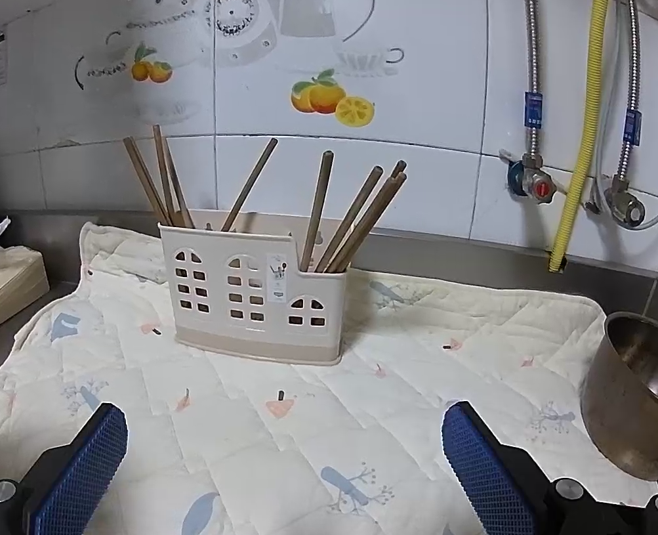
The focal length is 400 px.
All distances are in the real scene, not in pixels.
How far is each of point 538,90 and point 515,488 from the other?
1.429ft

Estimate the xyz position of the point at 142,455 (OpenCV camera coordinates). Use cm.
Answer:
(-15.1, 15.5, 28.2)

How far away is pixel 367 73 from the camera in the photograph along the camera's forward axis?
43.4cm

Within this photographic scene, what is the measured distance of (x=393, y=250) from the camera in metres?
0.486

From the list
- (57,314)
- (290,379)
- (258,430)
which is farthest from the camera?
(57,314)

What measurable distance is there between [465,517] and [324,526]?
0.107 m

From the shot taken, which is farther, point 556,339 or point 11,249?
point 11,249

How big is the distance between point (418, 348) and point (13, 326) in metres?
0.553

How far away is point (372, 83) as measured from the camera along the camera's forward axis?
0.438 meters

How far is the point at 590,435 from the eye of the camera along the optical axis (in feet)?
1.047

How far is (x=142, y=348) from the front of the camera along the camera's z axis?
0.419 m

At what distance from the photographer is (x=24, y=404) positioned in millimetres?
301

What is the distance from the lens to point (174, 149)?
499 millimetres

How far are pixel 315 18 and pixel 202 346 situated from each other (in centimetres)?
40.6

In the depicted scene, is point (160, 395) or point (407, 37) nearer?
point (160, 395)

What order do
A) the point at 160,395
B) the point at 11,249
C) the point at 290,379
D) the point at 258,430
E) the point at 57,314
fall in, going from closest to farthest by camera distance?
1. the point at 258,430
2. the point at 160,395
3. the point at 290,379
4. the point at 57,314
5. the point at 11,249

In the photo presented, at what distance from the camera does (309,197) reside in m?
0.503

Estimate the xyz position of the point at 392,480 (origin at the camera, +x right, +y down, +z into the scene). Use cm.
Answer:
(5.4, 16.5, 28.3)

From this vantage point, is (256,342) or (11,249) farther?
(11,249)

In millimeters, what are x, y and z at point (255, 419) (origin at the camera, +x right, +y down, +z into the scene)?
(-64, 135, 339)

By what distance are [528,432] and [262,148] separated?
43.8 centimetres

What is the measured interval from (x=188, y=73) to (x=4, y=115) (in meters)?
0.382

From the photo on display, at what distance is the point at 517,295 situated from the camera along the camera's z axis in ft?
1.547
